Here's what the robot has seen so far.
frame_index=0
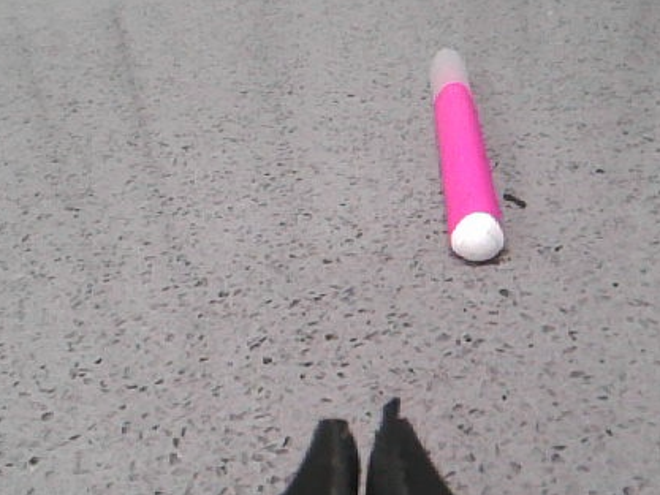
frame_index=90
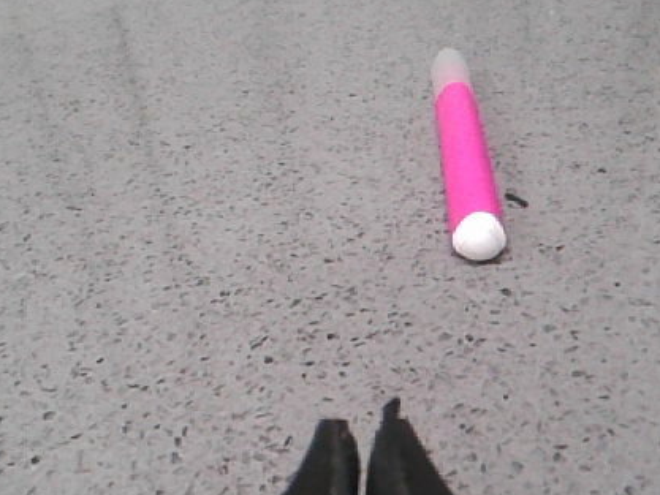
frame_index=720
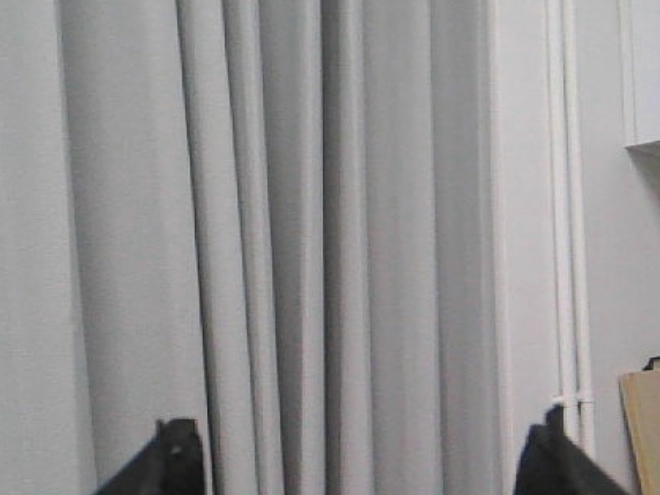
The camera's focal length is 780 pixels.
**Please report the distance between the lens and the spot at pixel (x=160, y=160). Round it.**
68 cm

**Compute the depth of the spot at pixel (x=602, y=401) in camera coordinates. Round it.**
107 cm

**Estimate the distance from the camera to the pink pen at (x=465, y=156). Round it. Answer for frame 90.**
26 cm

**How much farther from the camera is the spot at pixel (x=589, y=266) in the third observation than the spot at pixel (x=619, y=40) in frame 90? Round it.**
73 cm

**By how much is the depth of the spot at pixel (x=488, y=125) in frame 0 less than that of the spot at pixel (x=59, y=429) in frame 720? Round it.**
30 cm

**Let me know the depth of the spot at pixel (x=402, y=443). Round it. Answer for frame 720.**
86 cm

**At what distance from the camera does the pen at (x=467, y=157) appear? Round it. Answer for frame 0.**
26 cm

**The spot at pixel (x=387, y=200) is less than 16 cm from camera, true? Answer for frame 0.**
No

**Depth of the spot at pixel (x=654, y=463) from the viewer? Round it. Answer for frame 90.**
16 cm

